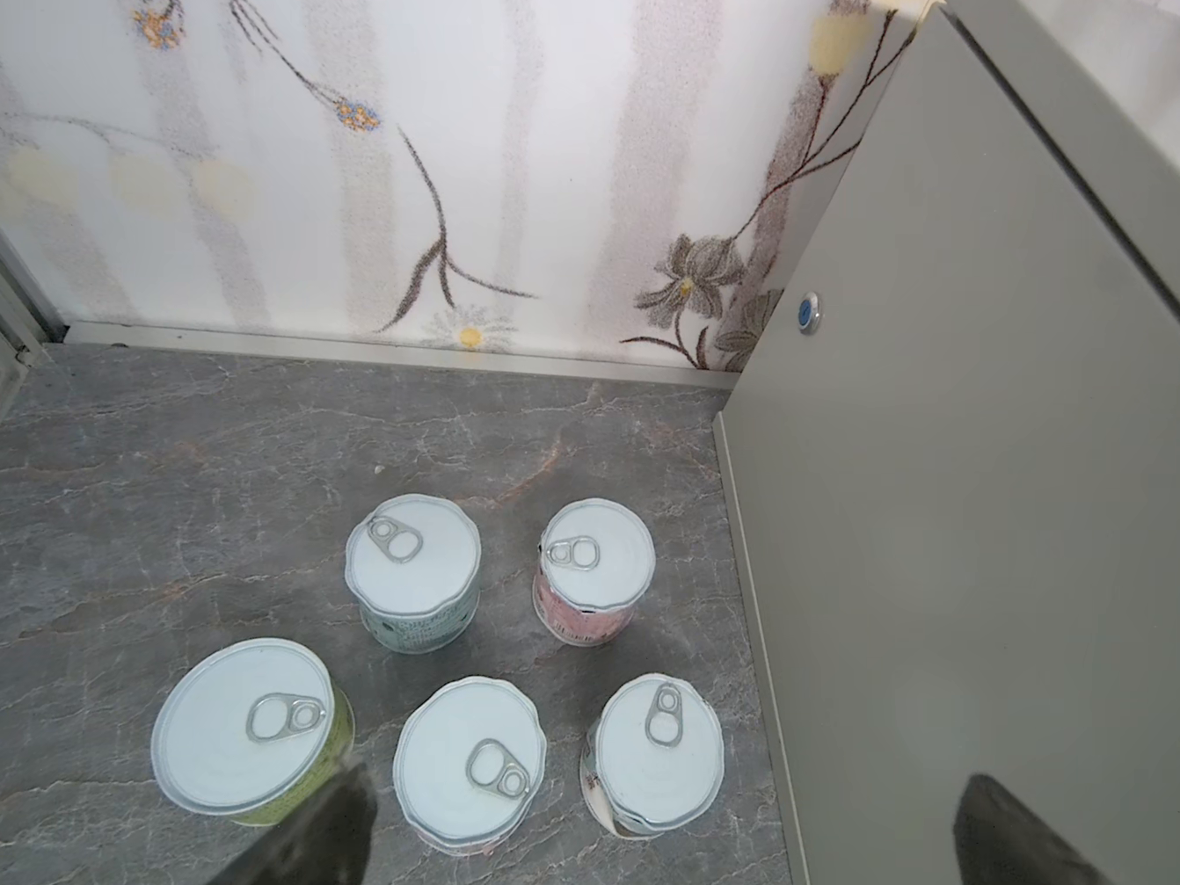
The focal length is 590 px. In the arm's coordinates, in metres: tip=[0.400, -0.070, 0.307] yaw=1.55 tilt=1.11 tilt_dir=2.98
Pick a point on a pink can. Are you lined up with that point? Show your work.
Pink can: pixel (598, 545)
Spot straight below the gripper: (512, 883)
Gap right in the picture ≈ 0.028 m
Gap up in the picture ≈ 0.170 m
Picture right, in the arm's axes = (cos(yaw), sin(yaw)) = (cos(1.55), sin(1.55)) = (0.021, 1.000)
Picture up, in the arm's axes = (-sin(yaw), cos(yaw)) = (-1.000, 0.021)
Move = gap right × picture right + gap up × picture up = 0.028 × (0.021, 1.000) + 0.170 × (-1.000, 0.021) = (-0.169, 0.032) m
New position = tip + move = (0.400, -0.070) + (-0.169, 0.032) = (0.231, -0.038) m
Length of the move = √((-0.169)² + 0.032²) = 0.172 m
Lined up (within 0.02 m)? 0.172 ≥ 0.02, so no
